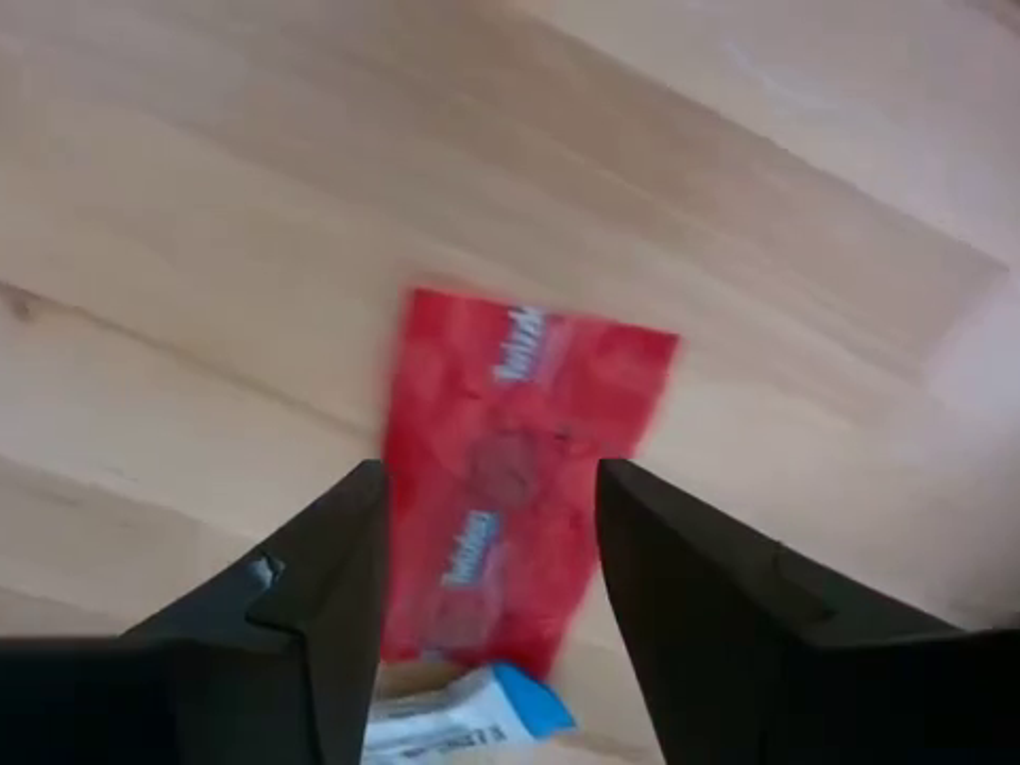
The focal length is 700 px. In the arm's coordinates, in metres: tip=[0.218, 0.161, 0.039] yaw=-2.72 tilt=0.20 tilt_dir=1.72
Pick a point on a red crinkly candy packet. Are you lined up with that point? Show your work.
Red crinkly candy packet: at (508, 472)
Where the gripper would land: (506, 353)
Gap right in the picture: about 0.002 m
Gap up in the picture: about -0.030 m
Picture right, in the arm's axes = (cos(yaw), sin(yaw)) = (cos(-2.72), sin(-2.72)) = (-0.912, -0.409)
Picture up, in the arm's axes = (-sin(yaw), cos(yaw)) = (0.409, -0.912)
Move = gap right * picture right + gap up * picture up = 0.002 * (-0.912, -0.409) + (-0.030) * (0.409, -0.912) = (-0.014, 0.027) m
Goal = tip + move = (0.218, 0.161) + (-0.014, 0.027) = (0.204, 0.188) m
Distance to move = sqrt((-0.014)^2 + 0.027^2) = 0.030 m
Lined up (within 0.02 m)? 0.030 >= 0.02, so no
